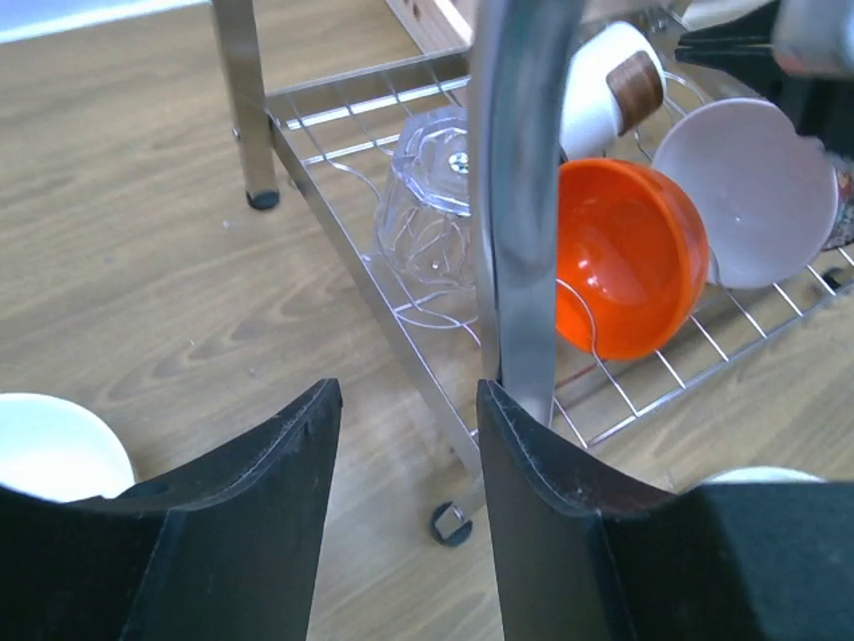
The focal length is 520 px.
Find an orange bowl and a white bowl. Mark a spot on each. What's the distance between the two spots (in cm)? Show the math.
Orange bowl: at (633, 243), depth: about 28.6 cm
White bowl: at (761, 180), depth: about 30.7 cm
Offset in the image plane: about 9.5 cm
Depth offset = 30.7 - 28.6 = 2.1 cm
Total distance = sqrt(offset in the image plane^2 + depth offset^2) = sqrt(9.5^2 + 2.1^2) = 9.7 cm
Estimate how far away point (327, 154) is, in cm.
41.2
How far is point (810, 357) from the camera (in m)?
0.414
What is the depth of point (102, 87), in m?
0.400
